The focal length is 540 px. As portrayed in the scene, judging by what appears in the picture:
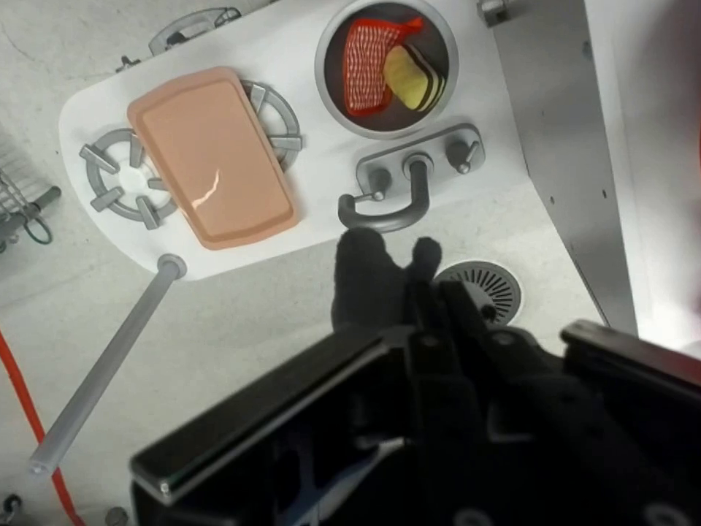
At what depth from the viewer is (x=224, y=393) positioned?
5.183 ft

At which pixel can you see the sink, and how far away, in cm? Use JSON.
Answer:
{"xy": [320, 69], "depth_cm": 61.8}

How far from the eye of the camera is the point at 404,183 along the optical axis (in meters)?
0.661

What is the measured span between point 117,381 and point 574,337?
1685 millimetres

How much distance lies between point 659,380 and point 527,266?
1179 millimetres

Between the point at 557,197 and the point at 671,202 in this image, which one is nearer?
the point at 671,202

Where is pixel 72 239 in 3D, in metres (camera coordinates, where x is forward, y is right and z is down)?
(1.380, -0.719, -0.061)

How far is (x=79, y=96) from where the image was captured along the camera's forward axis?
0.673 meters

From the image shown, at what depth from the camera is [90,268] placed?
56.15 inches

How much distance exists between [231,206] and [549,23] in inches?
19.26

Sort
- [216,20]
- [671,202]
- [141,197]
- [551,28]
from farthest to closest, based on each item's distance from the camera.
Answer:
1. [141,197]
2. [216,20]
3. [551,28]
4. [671,202]

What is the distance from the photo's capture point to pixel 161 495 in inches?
3.20

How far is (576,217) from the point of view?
15.71 inches

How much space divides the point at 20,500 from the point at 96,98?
2.039m

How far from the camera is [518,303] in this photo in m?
1.294

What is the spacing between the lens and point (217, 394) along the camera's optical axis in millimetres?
1587

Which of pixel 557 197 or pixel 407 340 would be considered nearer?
pixel 407 340

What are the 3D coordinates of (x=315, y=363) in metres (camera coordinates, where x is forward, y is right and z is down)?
(0.117, -0.008, 0.022)
